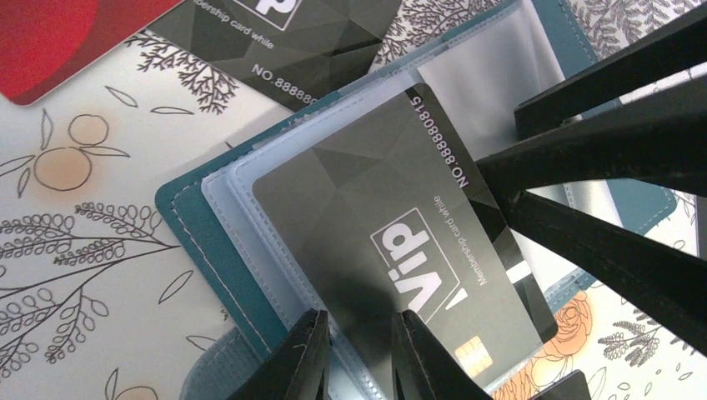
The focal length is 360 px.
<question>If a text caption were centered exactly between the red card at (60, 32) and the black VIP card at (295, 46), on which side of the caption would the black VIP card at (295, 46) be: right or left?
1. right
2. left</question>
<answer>1</answer>
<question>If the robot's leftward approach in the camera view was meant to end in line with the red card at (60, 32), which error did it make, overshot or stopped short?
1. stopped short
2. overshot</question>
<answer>1</answer>
